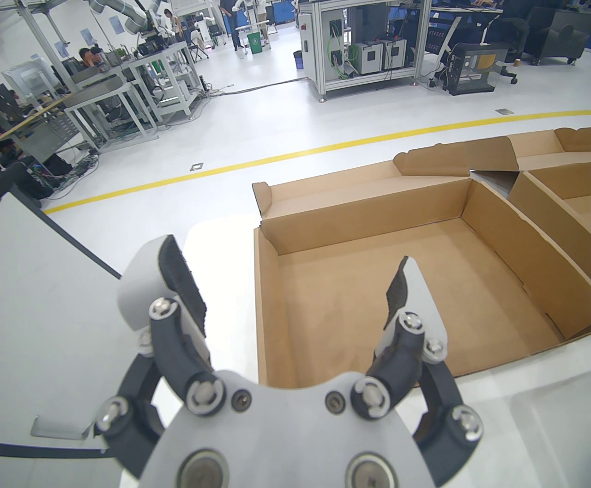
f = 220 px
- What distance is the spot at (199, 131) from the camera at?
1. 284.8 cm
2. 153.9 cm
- 1.
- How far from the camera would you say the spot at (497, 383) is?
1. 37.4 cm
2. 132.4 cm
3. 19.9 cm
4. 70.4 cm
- 3.
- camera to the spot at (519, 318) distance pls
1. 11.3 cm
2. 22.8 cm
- 2.
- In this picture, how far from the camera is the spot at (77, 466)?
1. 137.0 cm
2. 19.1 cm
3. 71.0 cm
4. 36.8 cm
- 4.
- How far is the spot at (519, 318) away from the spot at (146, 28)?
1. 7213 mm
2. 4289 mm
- 2.
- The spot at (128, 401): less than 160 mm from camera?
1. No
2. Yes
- 2.
